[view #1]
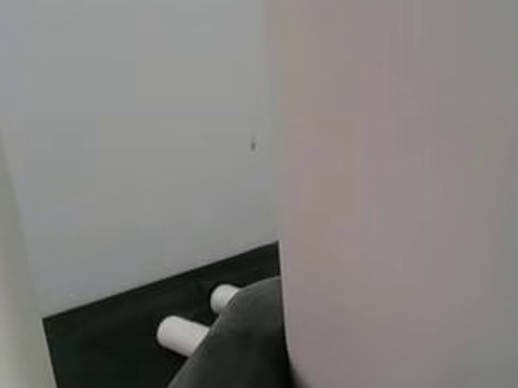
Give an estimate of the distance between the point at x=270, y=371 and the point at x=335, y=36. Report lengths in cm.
roughly 3.1 centimetres
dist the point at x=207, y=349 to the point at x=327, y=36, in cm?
roughly 3.2 centimetres
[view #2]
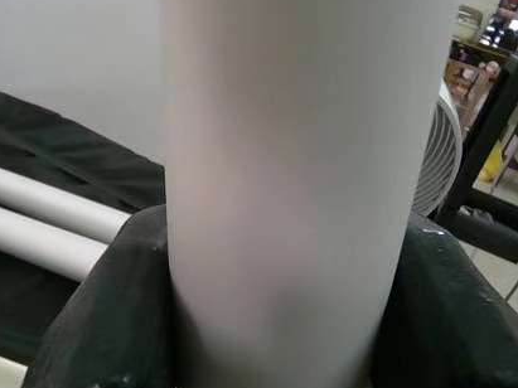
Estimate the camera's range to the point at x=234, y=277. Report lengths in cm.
roughly 6.0 centimetres
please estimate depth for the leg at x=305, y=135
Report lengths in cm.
roughly 5.5 centimetres
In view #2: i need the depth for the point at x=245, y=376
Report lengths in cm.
roughly 6.7 centimetres
